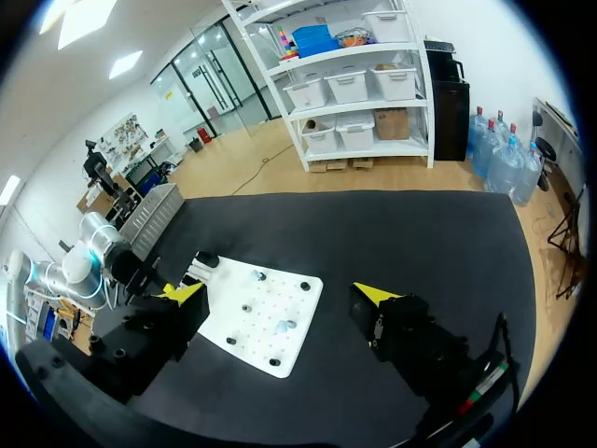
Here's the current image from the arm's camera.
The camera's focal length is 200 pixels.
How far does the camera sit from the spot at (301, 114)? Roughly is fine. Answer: ~1.4 m
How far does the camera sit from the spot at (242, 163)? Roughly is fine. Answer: ~2.5 m
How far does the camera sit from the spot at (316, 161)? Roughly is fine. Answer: ~1.8 m
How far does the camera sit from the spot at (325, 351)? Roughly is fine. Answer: ~0.2 m
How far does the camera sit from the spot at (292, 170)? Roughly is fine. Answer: ~1.9 m
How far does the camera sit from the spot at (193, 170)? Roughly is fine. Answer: ~3.2 m
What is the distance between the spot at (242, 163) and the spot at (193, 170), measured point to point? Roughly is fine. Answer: ~1.2 m
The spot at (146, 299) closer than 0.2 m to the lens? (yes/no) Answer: yes
